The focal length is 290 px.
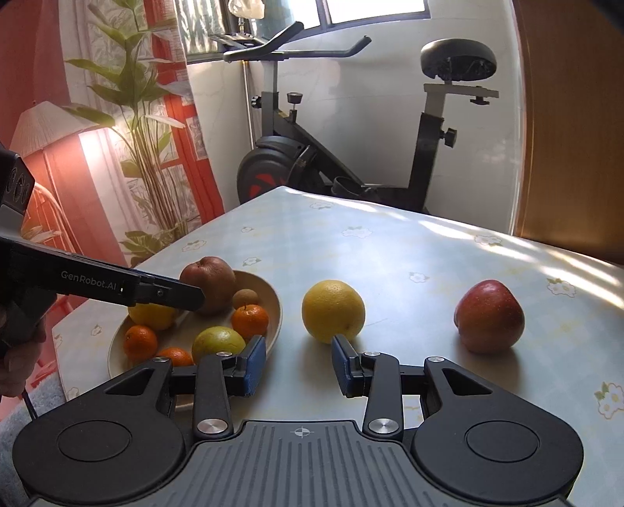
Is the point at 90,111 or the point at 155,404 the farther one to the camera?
the point at 90,111

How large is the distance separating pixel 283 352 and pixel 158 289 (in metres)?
0.133

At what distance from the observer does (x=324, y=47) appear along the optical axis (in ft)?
3.003

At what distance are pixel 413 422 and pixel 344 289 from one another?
123 millimetres

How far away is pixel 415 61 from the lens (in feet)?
2.489

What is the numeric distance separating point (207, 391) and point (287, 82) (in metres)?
1.367

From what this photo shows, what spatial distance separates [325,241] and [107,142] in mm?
653

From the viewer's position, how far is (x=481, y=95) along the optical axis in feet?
1.687

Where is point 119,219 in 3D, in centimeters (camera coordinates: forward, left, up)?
(69.5, 50.8, 15.0)

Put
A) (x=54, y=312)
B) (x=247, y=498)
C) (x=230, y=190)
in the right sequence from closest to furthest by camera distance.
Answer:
(x=247, y=498) < (x=54, y=312) < (x=230, y=190)

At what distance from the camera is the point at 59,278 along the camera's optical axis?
11.6cm

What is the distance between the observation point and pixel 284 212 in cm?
54.3

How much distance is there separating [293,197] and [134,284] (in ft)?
1.605

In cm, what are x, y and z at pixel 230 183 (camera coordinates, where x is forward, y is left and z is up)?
(129.8, 33.0, 42.3)

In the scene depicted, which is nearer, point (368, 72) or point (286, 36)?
point (286, 36)

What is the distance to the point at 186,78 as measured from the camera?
708mm

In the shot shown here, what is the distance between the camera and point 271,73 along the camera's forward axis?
83.2cm

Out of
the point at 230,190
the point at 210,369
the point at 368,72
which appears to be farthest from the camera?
the point at 230,190

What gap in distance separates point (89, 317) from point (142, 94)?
0.640 metres

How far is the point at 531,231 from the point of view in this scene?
36.6 cm

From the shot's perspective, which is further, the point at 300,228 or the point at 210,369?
the point at 300,228

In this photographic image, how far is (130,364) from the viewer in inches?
10.32

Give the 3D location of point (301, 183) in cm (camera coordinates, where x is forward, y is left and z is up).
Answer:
(99.7, -0.4, 31.6)
